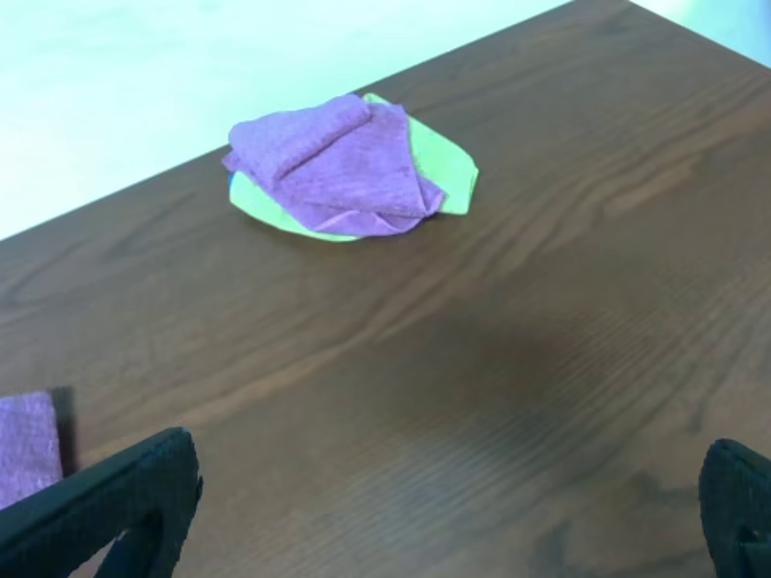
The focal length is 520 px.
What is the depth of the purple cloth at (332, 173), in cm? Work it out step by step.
Actual size ~ 12.2 cm
Endpoints: (316, 107), (347, 234)
Size in pixels = sqrt((347 - 316)**2 + (234 - 107)**2) = 131 px
Distance from the camera = focal length * actual size / size in pixels = 520 * 12.2 / 131 = 48.4 cm
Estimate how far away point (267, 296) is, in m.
0.454
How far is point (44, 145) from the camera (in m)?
0.541
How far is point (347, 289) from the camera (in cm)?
44.6
